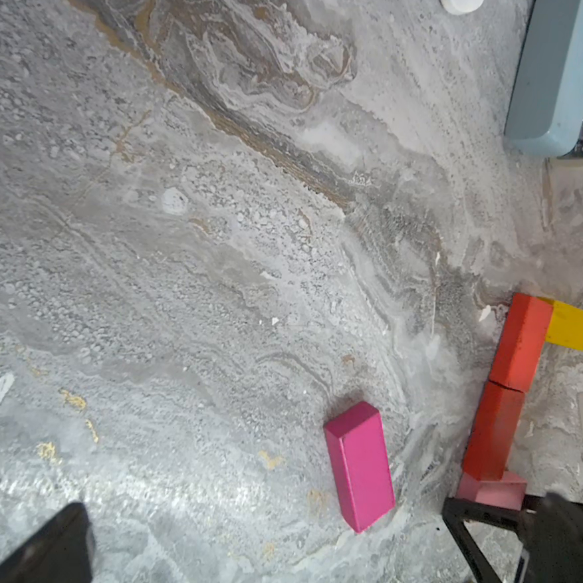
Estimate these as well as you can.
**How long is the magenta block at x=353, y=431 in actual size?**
My estimate is 2.5 inches.

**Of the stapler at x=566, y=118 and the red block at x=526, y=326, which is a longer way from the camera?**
The red block, I'd say.

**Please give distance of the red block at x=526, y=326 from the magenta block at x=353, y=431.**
It's about 5.6 inches.

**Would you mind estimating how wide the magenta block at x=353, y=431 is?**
Close to 1.2 inches.

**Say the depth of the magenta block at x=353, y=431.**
Looks like 9.0 inches.

